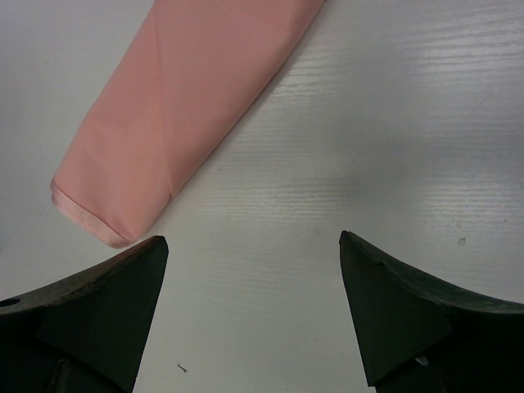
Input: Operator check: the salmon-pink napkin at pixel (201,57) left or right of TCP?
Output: left
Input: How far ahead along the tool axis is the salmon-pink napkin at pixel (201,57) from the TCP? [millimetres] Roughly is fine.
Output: 100
